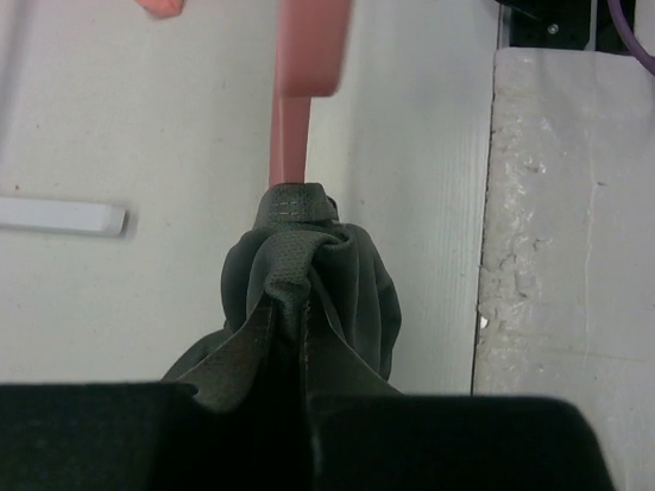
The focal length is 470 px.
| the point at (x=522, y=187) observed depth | 43.4 centimetres |
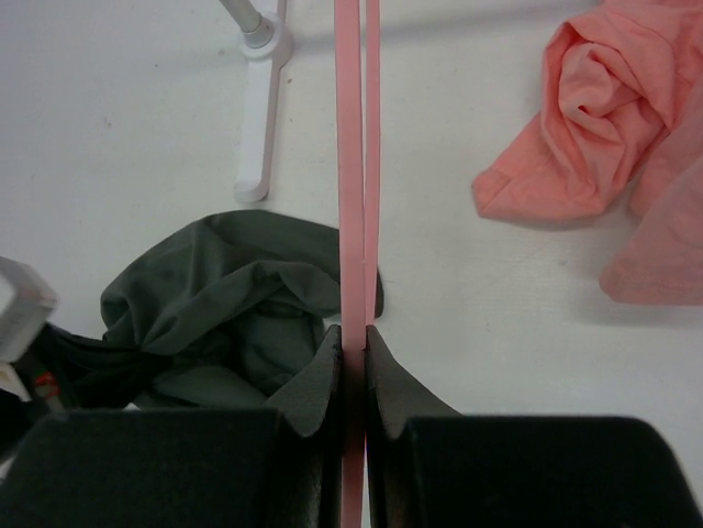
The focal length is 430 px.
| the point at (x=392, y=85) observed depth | 43.9 centimetres |
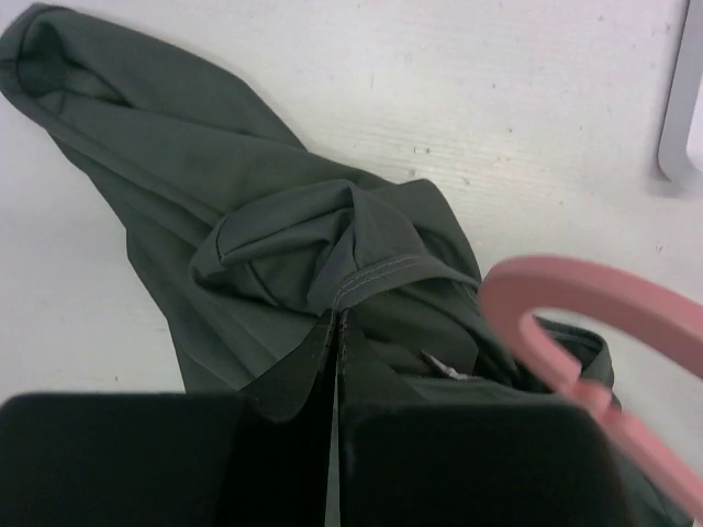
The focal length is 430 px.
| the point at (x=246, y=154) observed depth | 22.6 centimetres |
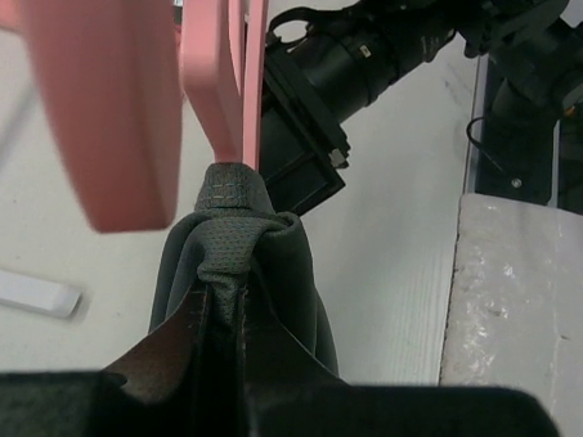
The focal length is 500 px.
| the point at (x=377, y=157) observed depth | 56.1 centimetres |
